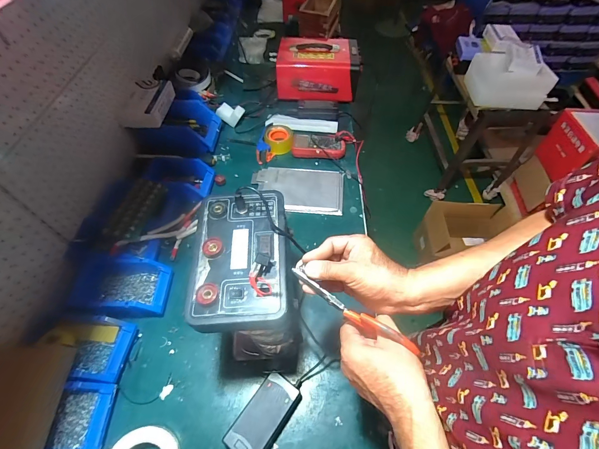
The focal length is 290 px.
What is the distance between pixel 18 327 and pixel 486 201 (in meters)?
2.216

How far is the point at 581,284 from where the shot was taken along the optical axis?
18.0 centimetres

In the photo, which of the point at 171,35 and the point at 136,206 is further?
the point at 171,35

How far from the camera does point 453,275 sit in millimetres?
337

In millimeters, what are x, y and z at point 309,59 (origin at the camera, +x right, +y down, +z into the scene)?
(35, -589, 1045)

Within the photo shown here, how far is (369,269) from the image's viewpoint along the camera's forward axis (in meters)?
0.355

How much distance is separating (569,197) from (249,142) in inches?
34.66

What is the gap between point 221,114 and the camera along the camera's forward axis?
1040mm

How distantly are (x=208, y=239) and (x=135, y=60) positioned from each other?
82.5cm

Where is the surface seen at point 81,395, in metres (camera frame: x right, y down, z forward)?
(-0.416, 0.327, 0.559)

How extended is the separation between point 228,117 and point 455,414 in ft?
3.372

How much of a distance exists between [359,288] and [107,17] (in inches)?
39.70

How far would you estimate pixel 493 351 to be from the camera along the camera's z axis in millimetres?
221

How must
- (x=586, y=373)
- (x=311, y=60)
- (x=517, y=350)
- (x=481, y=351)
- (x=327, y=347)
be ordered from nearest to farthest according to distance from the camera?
(x=586, y=373) < (x=517, y=350) < (x=481, y=351) < (x=327, y=347) < (x=311, y=60)

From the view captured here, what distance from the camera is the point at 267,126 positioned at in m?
1.002

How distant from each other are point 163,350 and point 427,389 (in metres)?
0.555

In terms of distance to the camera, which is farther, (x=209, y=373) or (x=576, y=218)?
(x=209, y=373)

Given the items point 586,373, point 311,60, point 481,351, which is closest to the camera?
point 586,373

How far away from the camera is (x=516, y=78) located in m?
1.336

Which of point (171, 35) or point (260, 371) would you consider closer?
point (260, 371)

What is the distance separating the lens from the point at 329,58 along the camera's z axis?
1.057m

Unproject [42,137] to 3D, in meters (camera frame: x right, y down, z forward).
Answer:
(-0.534, -0.180, 0.608)

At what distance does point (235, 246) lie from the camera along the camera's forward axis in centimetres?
45.1
